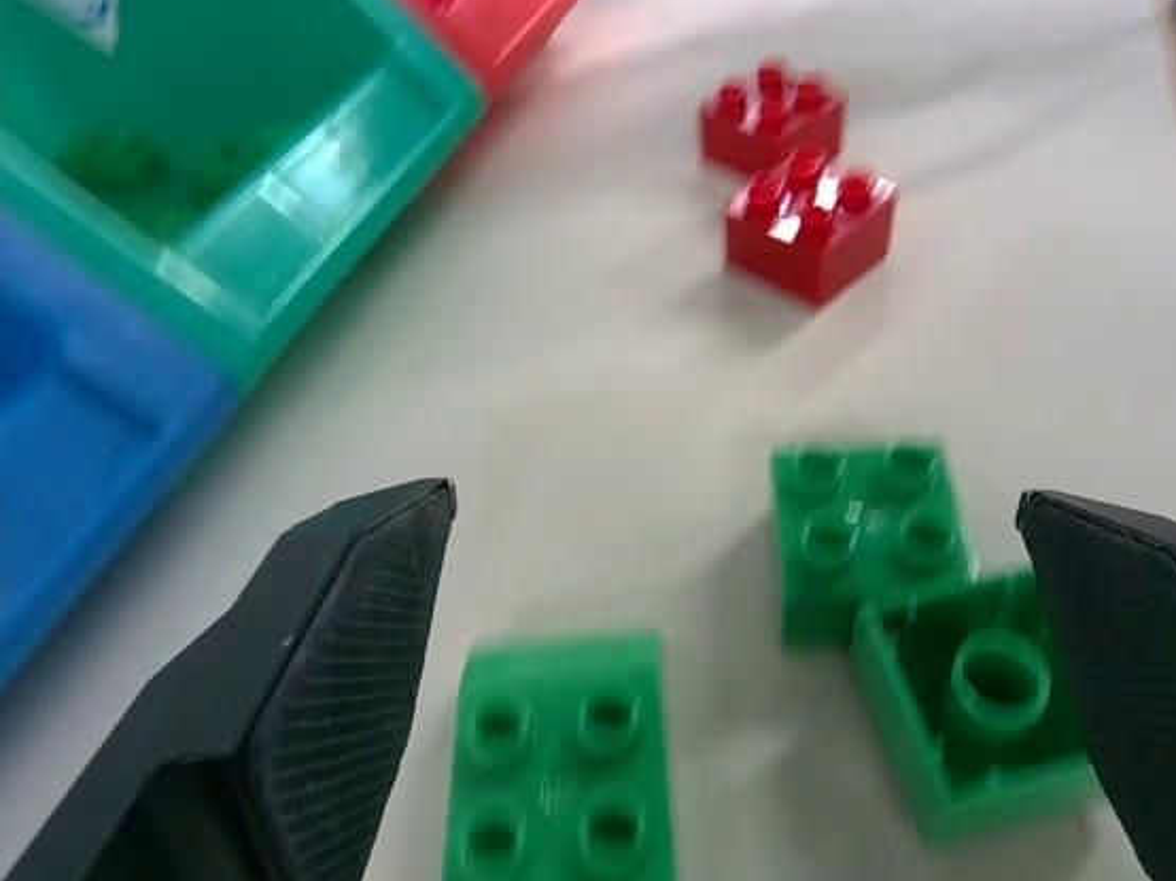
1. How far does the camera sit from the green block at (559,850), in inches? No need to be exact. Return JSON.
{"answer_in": 4}
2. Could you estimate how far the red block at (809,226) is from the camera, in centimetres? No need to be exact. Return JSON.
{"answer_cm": 20}
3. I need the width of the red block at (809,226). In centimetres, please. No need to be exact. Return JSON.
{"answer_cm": 4}
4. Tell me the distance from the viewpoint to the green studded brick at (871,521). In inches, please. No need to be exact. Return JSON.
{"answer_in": 6}
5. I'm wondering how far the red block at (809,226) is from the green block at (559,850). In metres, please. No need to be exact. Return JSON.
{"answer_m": 0.15}
